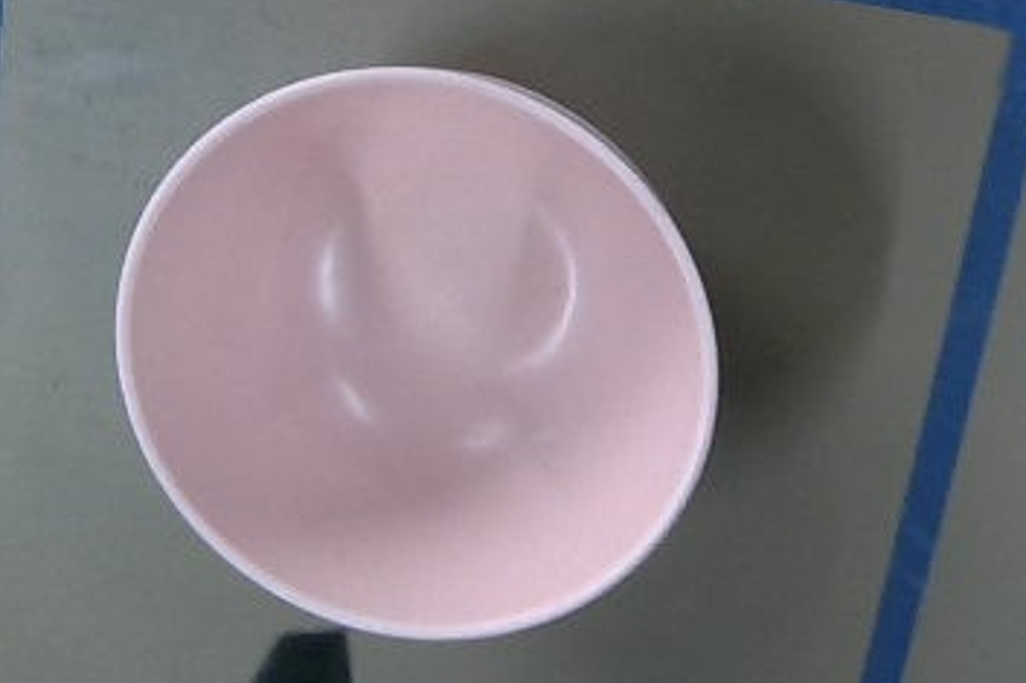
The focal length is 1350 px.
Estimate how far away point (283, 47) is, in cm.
30.5
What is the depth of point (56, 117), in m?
0.314
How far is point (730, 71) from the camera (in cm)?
29.7
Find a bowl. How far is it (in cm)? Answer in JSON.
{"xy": [419, 361], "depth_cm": 31.7}
